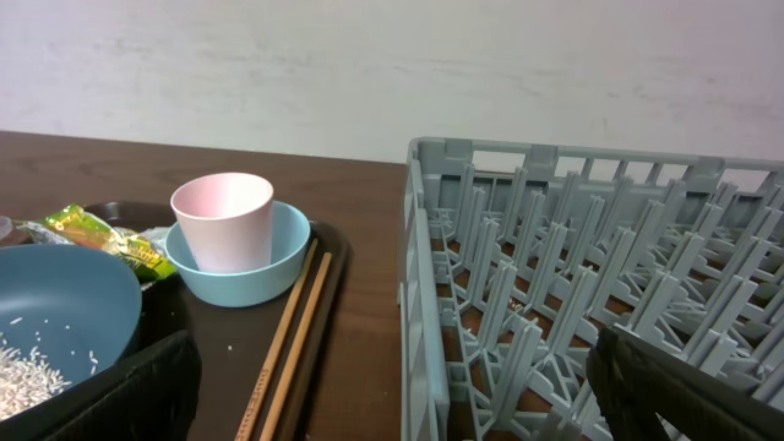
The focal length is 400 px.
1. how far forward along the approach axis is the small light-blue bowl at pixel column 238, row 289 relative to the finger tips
About 7.4 inches.
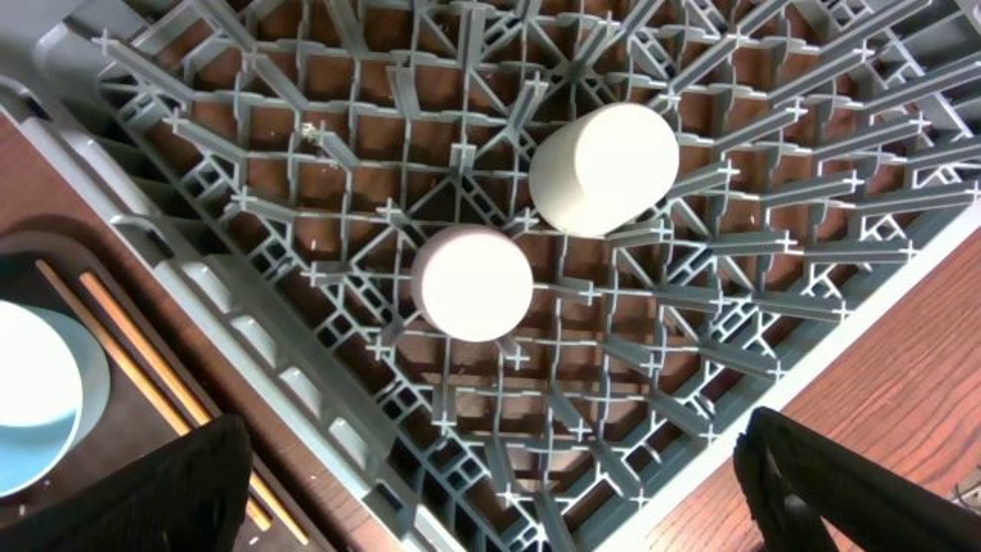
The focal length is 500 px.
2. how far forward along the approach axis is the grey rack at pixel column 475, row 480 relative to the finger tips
About 7.3 inches.
